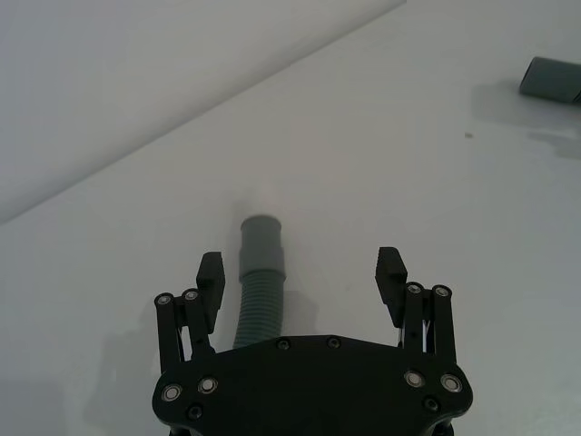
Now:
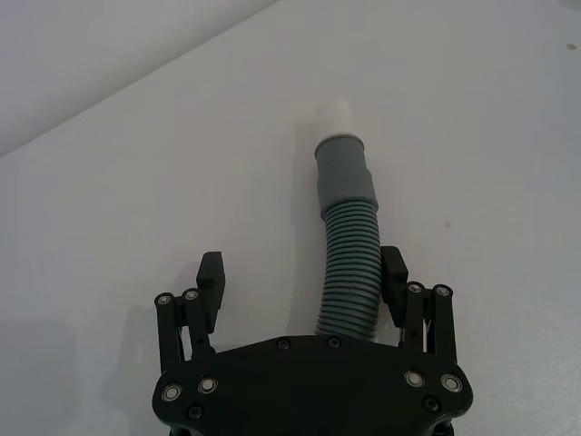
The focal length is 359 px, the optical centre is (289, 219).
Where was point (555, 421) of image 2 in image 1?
out of view
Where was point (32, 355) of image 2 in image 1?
out of view
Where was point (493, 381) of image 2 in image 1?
out of view
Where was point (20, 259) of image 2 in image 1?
out of view
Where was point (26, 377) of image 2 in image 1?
out of view
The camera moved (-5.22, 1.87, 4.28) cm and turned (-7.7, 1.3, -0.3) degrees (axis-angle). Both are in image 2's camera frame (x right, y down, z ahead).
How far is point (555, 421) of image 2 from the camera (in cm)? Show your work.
Match in image 1: out of view, so can't triangulate
Depth ~ 14.2 cm
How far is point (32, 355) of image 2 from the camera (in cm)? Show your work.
Match in image 1: out of view, so can't triangulate
Depth ~ 17.8 cm
